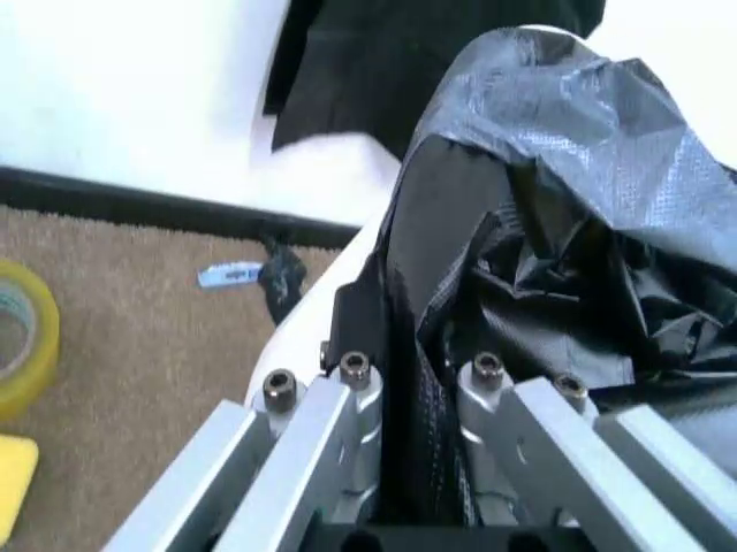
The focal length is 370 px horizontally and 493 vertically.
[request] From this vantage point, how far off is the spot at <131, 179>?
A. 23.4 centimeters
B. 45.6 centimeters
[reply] B. 45.6 centimeters
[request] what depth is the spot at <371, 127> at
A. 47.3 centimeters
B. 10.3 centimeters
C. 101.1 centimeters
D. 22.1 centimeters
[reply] A. 47.3 centimeters
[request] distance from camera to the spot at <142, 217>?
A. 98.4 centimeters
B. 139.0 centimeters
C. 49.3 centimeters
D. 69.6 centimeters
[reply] C. 49.3 centimeters
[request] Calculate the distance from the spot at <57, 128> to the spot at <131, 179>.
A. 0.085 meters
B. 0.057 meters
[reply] A. 0.085 meters
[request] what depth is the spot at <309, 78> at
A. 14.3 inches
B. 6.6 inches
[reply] A. 14.3 inches
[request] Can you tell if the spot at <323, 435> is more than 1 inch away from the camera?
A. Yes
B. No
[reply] A. Yes
